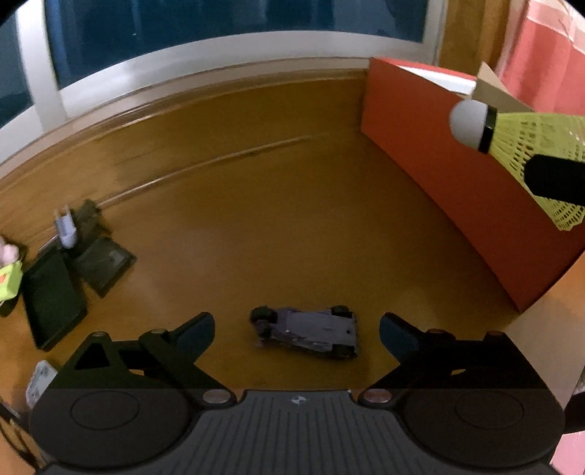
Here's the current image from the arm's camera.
Query: What's the camera's distance to the surface at (396, 27) in centimetres? Roughly is fine.
Result: I'd estimate 37 cm.
Query: Is the surface at (194, 227) or the surface at (273, 285) the nearer one?
Result: Should be the surface at (273, 285).
Query: How far off is the surface at (477, 294) from whoever took this picture in centimetres? Roughly is fine.
Result: 20 cm from the camera.
Query: What's the distance from my viewpoint to the surface at (302, 96) in centimetres? Roughly is fine.
Result: I'd say 30 cm.
Query: What's the z-distance of the surface at (121, 349) from the camera in centimetres? Roughly is fine.
Result: Roughly 8 cm.
Query: what is distance of the surface at (400, 224) to the camera
Report lengths in centimetres. Roughly is fine.
Result: It's 25 cm away.
